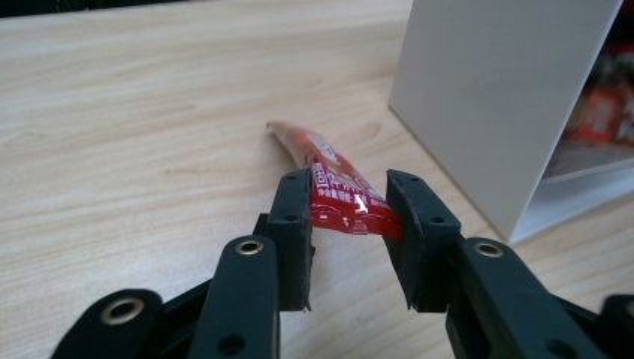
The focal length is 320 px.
From the viewpoint of this photo, the red sachet at (340, 196) is 4in away.
The z-distance from the camera to the spot at pixel (438, 118) is 8in.
Measured from the camera, the farther of the spot at pixel (591, 184) and the spot at pixel (365, 293) is the spot at pixel (591, 184).
Going straight from the red sachet at (340, 196) to the spot at pixel (248, 100) covers 6in.
Between the spot at pixel (248, 100) and the spot at pixel (344, 45), the one more in the foreground is the spot at pixel (248, 100).
